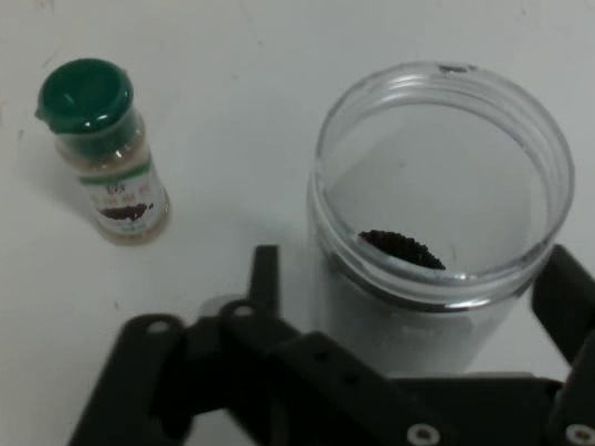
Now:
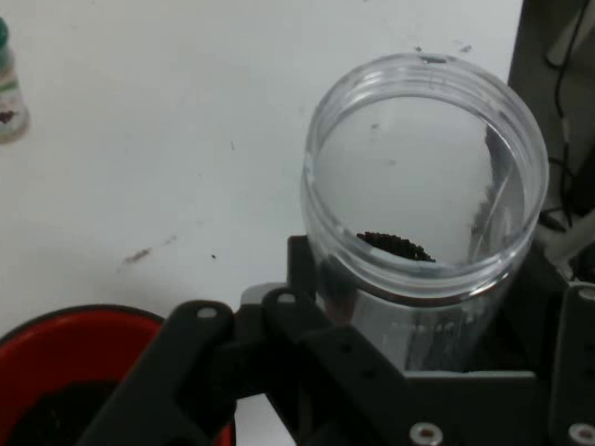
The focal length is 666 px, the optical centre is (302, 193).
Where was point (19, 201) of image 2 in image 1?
hidden
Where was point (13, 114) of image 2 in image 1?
[146, 207]
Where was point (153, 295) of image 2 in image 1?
out of view
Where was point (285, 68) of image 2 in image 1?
[535, 122]
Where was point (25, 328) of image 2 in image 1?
out of view
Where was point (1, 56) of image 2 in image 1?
[123, 127]
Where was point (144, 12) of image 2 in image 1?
[326, 51]
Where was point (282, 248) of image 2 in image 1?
hidden
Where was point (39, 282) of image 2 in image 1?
out of view
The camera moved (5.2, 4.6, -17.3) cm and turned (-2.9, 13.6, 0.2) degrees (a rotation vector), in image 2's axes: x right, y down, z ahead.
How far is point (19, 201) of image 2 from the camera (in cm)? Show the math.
Match in image 1: hidden, so can't triangulate
Estimated depth ≈ 47.1 cm
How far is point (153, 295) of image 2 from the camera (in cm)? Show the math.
Match in image 1: out of view, so can't triangulate
Estimated depth ≈ 45.8 cm
